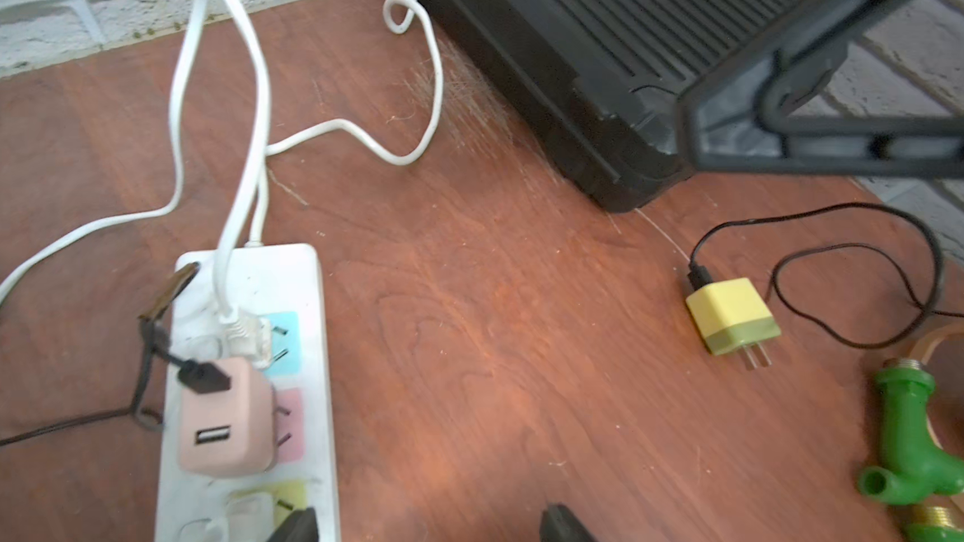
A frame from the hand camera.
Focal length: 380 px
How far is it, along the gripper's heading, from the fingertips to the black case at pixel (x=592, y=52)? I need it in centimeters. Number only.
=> 25.7
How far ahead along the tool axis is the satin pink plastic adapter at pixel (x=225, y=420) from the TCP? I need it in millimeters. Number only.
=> 50
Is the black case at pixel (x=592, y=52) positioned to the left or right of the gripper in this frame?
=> right
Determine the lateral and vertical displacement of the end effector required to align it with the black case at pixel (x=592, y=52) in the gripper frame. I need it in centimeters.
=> right 11.5, up 11.6
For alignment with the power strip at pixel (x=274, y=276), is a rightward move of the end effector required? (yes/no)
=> No
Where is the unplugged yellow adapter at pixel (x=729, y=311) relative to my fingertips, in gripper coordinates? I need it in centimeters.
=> right 20.7, down 3.7, forward 16.9
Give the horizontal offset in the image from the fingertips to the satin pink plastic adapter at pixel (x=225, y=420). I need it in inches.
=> left 3.2
